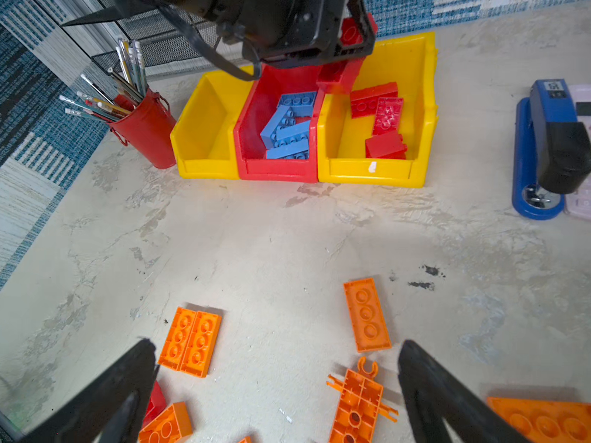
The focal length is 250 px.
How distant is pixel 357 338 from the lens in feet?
0.84

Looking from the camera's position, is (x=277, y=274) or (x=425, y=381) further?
(x=277, y=274)

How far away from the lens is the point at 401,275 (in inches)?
11.00

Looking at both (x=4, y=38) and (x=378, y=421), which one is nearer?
(x=378, y=421)

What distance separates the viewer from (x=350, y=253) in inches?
11.99

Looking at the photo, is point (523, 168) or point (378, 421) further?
point (523, 168)

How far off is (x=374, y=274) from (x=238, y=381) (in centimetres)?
18.8

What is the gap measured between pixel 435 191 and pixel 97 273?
0.53 metres

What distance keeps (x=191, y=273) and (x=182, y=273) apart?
1.6cm

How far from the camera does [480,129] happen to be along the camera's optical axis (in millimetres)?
330

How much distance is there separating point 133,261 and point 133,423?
1.253 ft

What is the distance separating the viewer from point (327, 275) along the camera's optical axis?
11.82 inches

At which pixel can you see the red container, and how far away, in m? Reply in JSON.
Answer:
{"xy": [252, 126], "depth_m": 0.371}

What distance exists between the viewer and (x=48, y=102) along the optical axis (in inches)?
21.56

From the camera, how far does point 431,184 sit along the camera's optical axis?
31.5 centimetres

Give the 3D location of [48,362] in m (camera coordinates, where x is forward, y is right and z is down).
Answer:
(0.353, -0.376, 0.200)

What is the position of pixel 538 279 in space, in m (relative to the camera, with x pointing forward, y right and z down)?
(0.248, 0.222, 0.049)

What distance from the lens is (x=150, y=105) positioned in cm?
39.9
